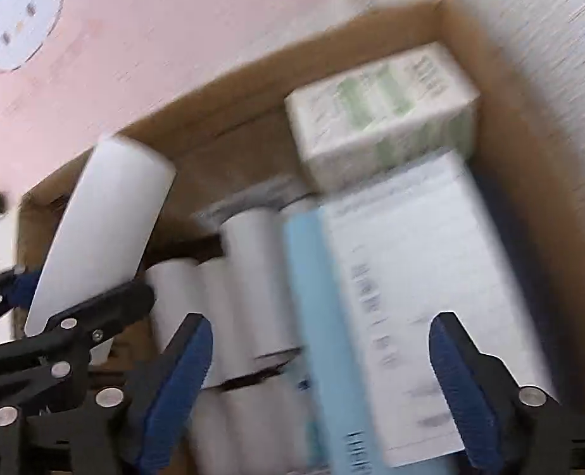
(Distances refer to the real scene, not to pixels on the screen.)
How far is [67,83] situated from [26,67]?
0.070 m

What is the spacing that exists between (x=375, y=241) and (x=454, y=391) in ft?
0.378

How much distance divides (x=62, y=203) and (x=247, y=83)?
0.188 m

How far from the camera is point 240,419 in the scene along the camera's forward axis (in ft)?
0.994

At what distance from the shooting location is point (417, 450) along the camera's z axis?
0.156 metres

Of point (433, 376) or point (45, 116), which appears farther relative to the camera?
point (45, 116)

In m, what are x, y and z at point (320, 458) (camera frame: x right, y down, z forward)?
(0.019, 0.169, 0.262)

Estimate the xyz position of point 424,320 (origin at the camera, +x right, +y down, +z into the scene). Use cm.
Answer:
(6.1, 4.0, 17.3)

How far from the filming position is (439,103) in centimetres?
18.9

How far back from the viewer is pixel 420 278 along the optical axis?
0.180 metres

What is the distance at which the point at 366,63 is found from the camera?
0.724ft

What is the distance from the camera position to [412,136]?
0.656 ft

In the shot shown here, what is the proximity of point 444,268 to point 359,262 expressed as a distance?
44 mm

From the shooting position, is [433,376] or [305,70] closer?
[433,376]

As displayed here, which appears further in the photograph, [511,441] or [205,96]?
[205,96]

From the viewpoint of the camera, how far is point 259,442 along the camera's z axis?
29.1cm

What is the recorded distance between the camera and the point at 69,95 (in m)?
0.437
